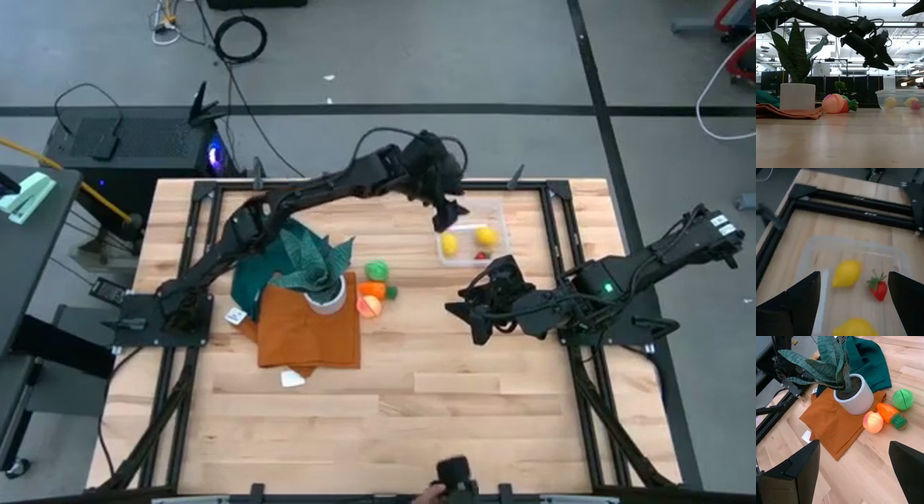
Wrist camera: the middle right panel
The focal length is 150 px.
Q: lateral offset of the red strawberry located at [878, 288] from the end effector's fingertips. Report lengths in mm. Just about 55 millimetres to the right.
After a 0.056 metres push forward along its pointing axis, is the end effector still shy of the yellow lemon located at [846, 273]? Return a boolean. True
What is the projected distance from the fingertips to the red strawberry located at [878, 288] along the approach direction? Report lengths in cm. About 13.3 centimetres.
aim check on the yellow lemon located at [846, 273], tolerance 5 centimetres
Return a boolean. False
